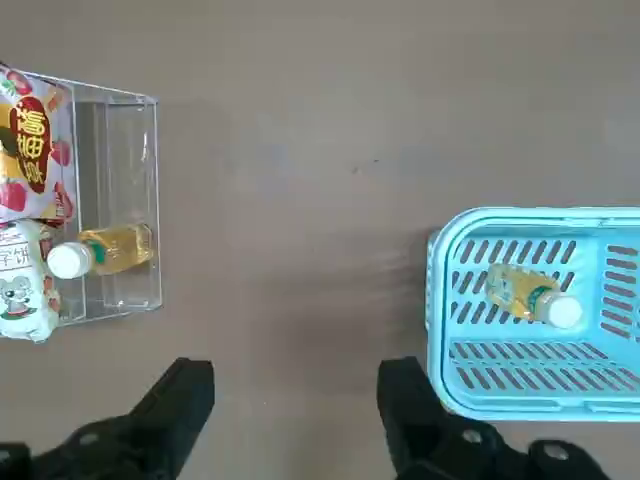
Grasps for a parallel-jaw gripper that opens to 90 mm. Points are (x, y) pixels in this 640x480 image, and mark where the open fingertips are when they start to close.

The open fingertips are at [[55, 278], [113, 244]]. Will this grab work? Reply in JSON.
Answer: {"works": true}

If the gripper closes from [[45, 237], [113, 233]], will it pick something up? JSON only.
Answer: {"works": false, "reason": "slips"}

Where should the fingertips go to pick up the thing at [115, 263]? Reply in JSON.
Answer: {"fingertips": [[78, 231], [92, 280]]}

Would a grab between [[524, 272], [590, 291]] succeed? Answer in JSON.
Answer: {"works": false, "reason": "slips"}

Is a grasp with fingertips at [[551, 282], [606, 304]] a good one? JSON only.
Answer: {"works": false, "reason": "slips"}

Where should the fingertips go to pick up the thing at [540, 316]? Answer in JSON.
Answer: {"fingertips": [[524, 322], [566, 284]]}

